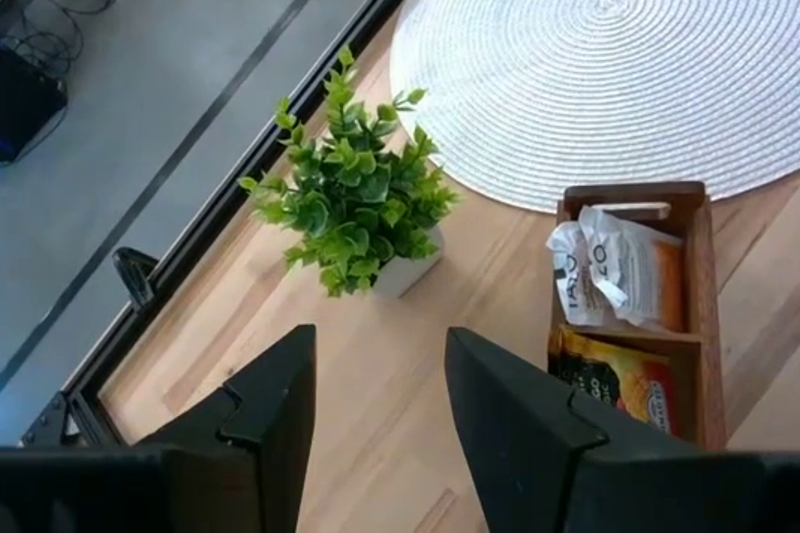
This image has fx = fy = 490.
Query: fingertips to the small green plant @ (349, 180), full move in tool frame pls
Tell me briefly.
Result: Approximately 0.8 centimetres to the left, 1.2 centimetres up and 15.7 centimetres forward.
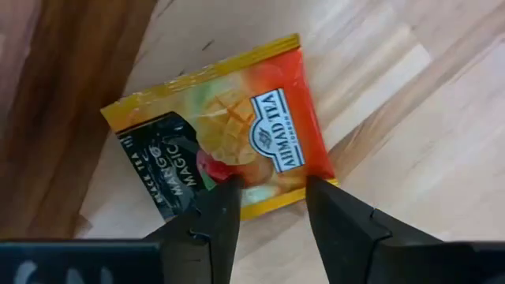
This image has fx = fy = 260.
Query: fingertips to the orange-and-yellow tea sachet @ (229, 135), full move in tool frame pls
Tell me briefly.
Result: Approximately 1.9 centimetres to the left, 2.7 centimetres up and 0.9 centimetres back.
